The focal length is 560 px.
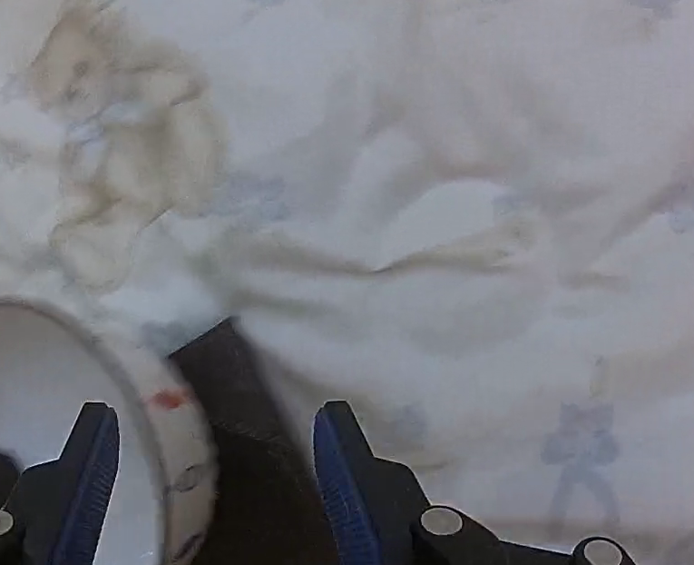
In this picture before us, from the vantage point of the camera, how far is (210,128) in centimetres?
17.4

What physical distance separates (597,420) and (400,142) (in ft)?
0.322

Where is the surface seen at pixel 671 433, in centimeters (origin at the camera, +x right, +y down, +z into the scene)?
(9.1, 4.0, 13.1)

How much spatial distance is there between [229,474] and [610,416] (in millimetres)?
125

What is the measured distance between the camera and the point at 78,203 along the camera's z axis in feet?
0.693

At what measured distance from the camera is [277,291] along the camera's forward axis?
0.564ft

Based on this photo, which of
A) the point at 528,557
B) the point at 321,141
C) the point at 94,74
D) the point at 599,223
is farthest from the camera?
the point at 94,74

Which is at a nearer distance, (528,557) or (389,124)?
(528,557)

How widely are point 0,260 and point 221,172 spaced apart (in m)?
0.130

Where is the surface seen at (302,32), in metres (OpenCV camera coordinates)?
(-0.012, -0.083, 0.173)

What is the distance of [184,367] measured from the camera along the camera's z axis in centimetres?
19.1

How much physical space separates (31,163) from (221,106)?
0.112 m

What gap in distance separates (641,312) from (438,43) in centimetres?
10.0

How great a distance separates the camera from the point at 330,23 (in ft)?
0.561

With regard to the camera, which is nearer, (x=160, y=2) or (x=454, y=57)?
(x=454, y=57)

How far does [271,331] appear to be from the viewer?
176mm

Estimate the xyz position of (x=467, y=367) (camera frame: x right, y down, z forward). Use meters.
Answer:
(0.035, 0.024, 0.155)

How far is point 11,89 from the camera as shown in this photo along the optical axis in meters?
0.227

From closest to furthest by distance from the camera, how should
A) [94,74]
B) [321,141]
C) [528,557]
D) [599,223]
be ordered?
[528,557] → [599,223] → [321,141] → [94,74]

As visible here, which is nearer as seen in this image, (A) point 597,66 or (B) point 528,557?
(B) point 528,557

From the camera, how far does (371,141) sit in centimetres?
16.7

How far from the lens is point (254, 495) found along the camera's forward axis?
0.180 m
